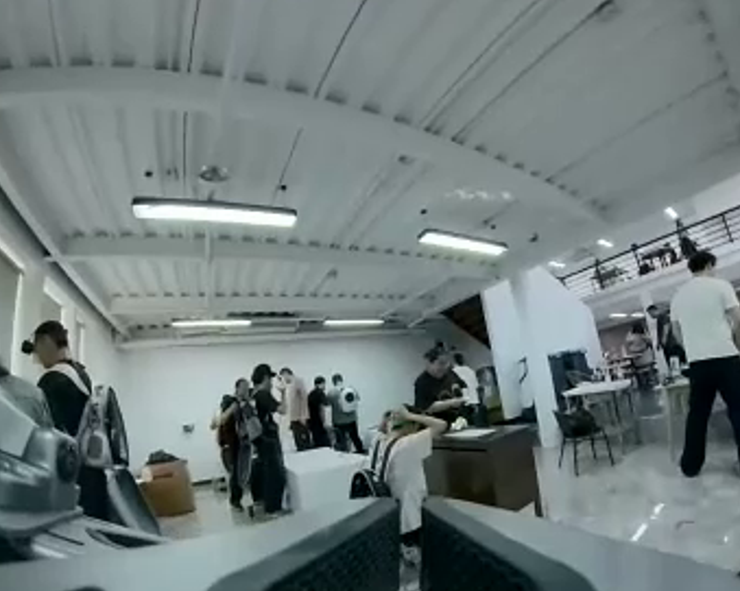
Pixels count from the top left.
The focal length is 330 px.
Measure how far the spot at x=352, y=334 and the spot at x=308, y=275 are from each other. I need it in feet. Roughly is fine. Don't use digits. Six feet
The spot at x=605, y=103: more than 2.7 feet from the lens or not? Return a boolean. True
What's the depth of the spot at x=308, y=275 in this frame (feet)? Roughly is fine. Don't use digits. Thirteen feet
